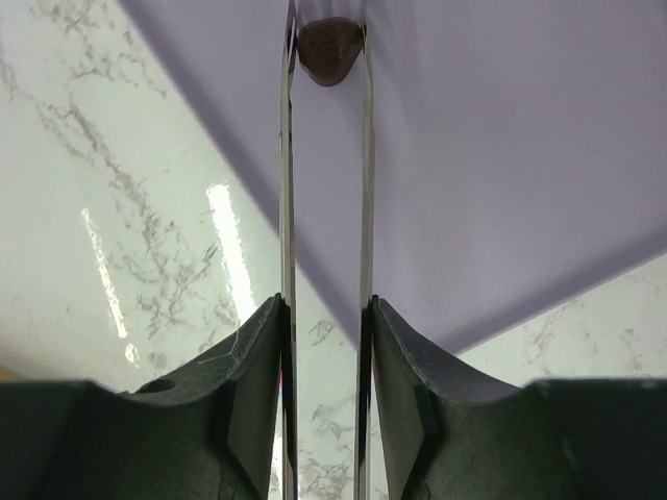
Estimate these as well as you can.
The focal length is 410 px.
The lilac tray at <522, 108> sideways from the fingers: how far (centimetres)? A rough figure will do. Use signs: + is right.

10

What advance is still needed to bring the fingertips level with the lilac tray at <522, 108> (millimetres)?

106

